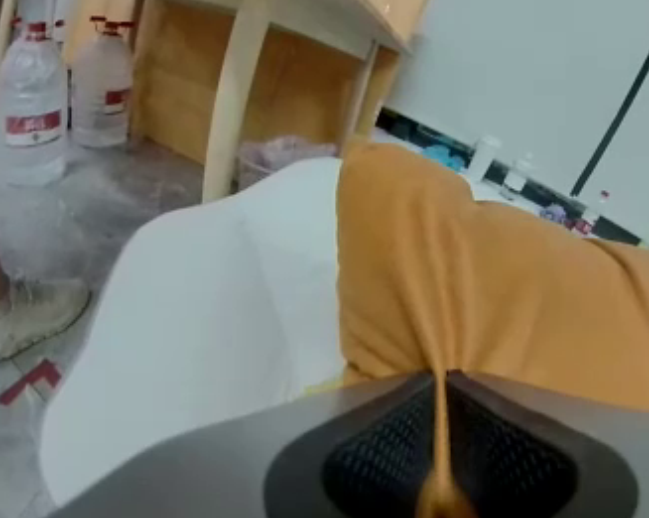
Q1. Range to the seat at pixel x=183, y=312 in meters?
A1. 0.358 m

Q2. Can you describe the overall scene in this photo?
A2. A gripper holds a pinched fold of orange fabric near a smooth white chair. Behind it are a light wooden piece of furniture with pale legs and some large clear jugs on a grey floor. Several small bottles and other items sit along a surface by a pale wall at the upper right.

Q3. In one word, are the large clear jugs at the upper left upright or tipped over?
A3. Upright

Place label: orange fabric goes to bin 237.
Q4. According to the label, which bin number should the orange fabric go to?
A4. Bin 237

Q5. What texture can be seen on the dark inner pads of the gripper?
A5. The pads have a bumpy, grid-like texture.

